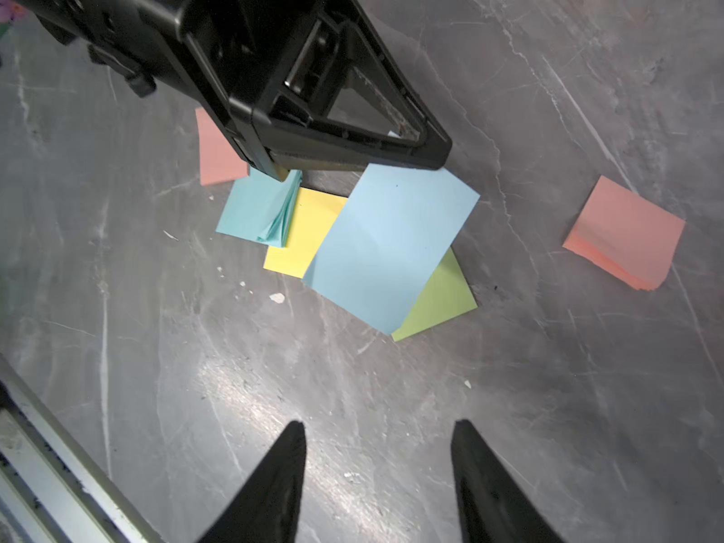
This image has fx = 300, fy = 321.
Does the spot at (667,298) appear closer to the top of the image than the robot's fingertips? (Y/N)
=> Y
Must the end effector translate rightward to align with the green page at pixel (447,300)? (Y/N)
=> Y
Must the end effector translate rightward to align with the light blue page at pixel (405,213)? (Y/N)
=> Y
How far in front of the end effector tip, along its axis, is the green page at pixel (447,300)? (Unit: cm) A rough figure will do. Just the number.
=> 16
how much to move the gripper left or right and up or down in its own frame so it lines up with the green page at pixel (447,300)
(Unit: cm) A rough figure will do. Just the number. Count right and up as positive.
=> 6, -5
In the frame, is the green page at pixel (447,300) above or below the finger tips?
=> above
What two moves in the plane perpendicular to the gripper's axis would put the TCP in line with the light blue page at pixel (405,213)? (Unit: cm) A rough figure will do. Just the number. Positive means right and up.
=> 2, 5
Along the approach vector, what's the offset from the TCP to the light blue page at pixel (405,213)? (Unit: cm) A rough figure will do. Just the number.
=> 7
